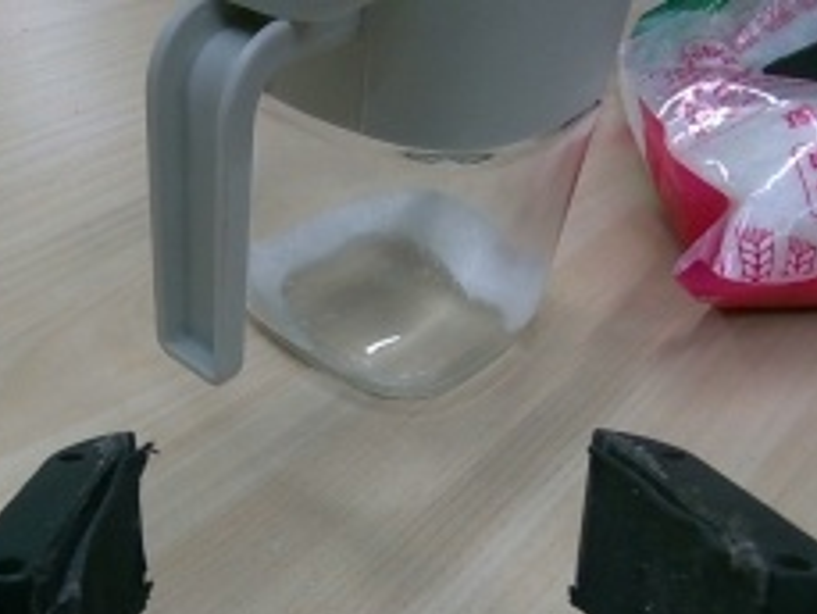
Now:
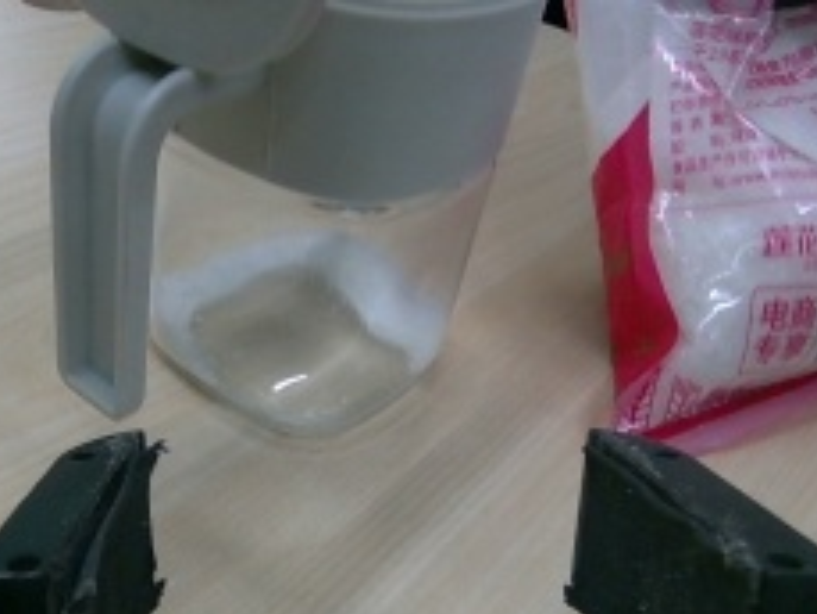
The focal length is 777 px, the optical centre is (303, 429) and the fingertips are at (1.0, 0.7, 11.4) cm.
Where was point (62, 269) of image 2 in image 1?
[159, 239]
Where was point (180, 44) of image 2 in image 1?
out of view
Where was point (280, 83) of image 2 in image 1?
[375, 30]
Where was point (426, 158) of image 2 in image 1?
[527, 101]
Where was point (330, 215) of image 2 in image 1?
[425, 167]
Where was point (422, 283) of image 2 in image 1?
[518, 239]
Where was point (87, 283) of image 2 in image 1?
[185, 250]
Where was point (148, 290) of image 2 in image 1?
[245, 254]
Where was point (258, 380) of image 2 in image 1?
[352, 343]
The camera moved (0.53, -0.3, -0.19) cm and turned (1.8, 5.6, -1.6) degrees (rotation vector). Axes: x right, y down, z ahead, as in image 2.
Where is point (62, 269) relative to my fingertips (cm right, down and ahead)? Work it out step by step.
Match in image 1: (159, 239)
Lens distortion: small
Corrected for the turn = (159, 239) rotated by (-1.8, -5.6, 1.6) degrees = (85, 256)
Shift in x = 85 − 62 = 23 px
Pixels from centre = 85 − 303 = -218 px
Depth = (focal length × move right − pixels from centre × move ahead) / shift = (777 × 0.53 − (-218) × (-0.19)) / 23 = (411.81 − 41.42) / 23 = 370.39 / 23 = 16.1 cm
Right of the camera = (x − centre x) × depth / focal length = (62 − 303) × 16.1 / 777 = -5.0 cm
Down from the camera = (y − centre y) × depth / focal length = (269 − 429) × 16.1 / 777 = -3.3 cm
Offset = (right, down, depth) − fingertips = (-5.0, -3.3, 16.1) − (1.0, 0.7, 11.4) = (-6.0, -4.0, 4.7) cm
Would closing now pinch that exact spot? no
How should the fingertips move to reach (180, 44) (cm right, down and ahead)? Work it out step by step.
Match in image 1: out of view, so can't triangulate
Depth by eye ≈ 12.7 cm
Right of the camera = (x − centre x) × depth / focal length = (180 − 303) × 12.7 / 777 = -2.0 cm
Down from the camera = (y − centre y) × depth / focal length = (44 − 429) × 12.7 / 777 = -6.3 cm
Offset = (right, down, depth) − fingertips = (-2.0, -6.3, 12.7) − (1.0, 0.7, 11.4) = (-3.0, -7.0, 1.3) cm
Would closing now pinch that exact spot? no
